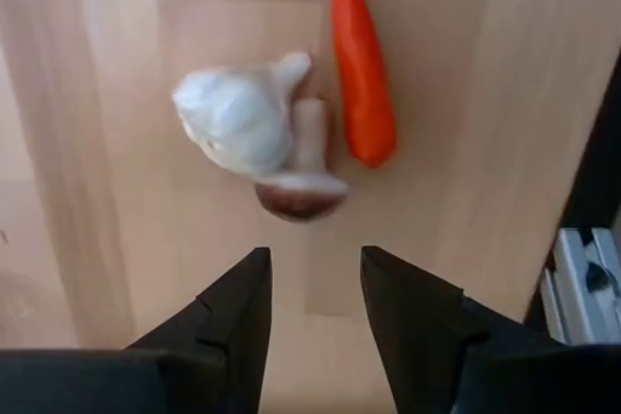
> How far apart sideways are the gripper tips and the little red mushroom at x=302, y=193, and in what direction in centimeters? Format: JSON Positive means right.
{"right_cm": -0.3}
> How far must the arm move sideways so the gripper is aligned with the garlic bulb at x=232, y=98 in centimeters? Format: JSON Count right as positive.
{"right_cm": -2.1}
> Find how much the garlic bulb at x=232, y=98 is above or below the end effector axis, per the wrist camera. In centimeters, please. Format: JSON Count up as positive.
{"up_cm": 4.6}
